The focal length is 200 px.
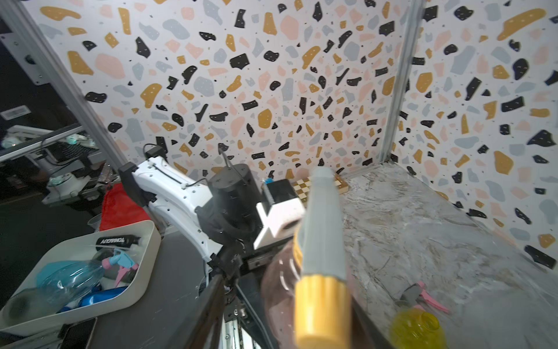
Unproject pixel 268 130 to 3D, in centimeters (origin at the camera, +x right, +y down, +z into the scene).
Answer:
(-2.6, -14.9, 72.3)

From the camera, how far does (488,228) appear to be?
595mm

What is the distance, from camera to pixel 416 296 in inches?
18.63

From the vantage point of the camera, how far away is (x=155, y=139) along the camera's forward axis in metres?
0.624

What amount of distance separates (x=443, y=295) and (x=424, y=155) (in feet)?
1.526

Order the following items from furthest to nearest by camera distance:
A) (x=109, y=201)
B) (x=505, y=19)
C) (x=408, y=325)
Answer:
(x=109, y=201) > (x=505, y=19) > (x=408, y=325)

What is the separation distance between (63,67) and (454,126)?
43.37 inches

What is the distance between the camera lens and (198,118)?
24.91 inches

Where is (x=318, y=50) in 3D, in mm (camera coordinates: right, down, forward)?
(142, -371, 634)

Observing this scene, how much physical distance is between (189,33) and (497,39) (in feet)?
2.559

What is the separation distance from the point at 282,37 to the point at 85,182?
4.015 ft

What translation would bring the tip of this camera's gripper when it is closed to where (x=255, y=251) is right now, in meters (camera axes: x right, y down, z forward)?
(-0.024, 0.036, 0.136)

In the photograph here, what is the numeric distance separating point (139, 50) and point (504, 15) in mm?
896

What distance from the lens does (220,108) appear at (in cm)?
63.8

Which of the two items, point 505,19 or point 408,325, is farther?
point 505,19

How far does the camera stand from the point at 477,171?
1.953ft

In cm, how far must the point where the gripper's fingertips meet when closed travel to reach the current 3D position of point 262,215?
11.7

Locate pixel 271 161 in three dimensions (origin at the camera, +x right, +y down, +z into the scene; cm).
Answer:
(-1.5, -4.5, 79.3)

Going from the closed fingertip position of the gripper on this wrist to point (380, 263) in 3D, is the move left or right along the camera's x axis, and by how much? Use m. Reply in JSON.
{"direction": "right", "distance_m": 0.301}

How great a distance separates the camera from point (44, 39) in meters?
0.439

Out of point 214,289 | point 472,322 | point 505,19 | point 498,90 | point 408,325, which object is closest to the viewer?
point 214,289

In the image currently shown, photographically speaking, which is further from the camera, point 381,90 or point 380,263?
point 381,90

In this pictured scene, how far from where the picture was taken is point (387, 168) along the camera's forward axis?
86.1cm

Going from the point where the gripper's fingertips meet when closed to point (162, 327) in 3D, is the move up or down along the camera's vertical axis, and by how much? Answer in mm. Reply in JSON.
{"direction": "down", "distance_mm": 324}

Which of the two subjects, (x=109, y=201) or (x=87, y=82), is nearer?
(x=87, y=82)

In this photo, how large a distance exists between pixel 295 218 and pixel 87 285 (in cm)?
70.7

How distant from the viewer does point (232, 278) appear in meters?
0.495
